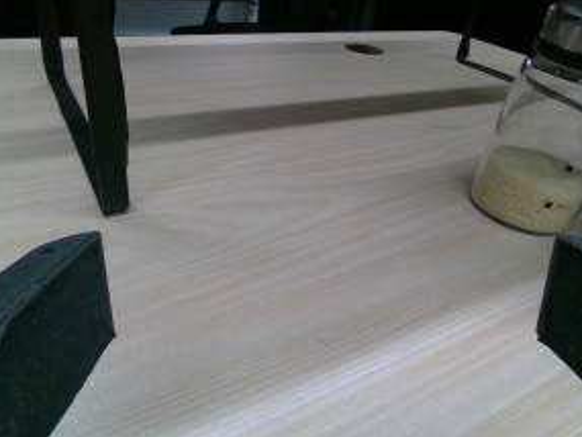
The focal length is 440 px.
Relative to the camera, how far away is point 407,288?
19.6 centimetres

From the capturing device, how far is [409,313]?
0.183 m

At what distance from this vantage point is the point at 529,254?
0.750ft

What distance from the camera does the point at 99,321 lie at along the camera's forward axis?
0.291ft

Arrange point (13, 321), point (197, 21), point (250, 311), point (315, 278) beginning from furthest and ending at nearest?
point (197, 21) > point (315, 278) > point (250, 311) > point (13, 321)

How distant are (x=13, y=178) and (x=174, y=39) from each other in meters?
0.321

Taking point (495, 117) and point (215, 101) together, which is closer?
point (215, 101)

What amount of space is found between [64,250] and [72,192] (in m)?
0.160

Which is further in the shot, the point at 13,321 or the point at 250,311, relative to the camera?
the point at 250,311

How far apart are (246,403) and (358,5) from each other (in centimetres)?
162.8

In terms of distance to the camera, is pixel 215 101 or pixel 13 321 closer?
pixel 13 321

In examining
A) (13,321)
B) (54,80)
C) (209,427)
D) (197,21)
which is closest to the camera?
(13,321)

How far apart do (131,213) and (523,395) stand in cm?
18.4

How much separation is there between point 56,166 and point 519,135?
25.0 centimetres

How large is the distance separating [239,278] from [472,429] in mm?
102

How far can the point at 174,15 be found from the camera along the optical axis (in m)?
1.907

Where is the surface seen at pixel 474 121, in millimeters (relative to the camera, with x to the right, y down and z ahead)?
(157, -83, 383)

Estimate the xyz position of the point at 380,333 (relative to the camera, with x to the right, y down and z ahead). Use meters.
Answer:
(0.035, 0.045, 0.172)

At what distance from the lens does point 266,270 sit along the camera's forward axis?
0.195 m

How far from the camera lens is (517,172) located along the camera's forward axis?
23.4cm

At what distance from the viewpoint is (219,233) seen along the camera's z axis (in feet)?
0.696

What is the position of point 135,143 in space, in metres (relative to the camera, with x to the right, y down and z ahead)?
(-0.098, -0.047, 0.277)

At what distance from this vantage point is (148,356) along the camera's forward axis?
0.151 meters
